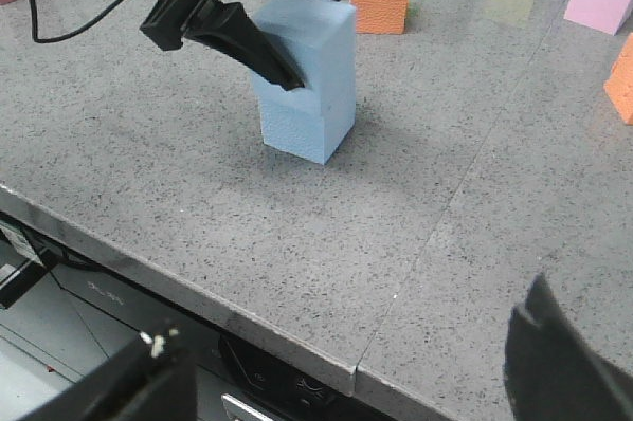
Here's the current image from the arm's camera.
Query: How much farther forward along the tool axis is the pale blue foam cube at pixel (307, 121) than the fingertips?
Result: 30.9 centimeters.
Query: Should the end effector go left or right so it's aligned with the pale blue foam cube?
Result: Left.
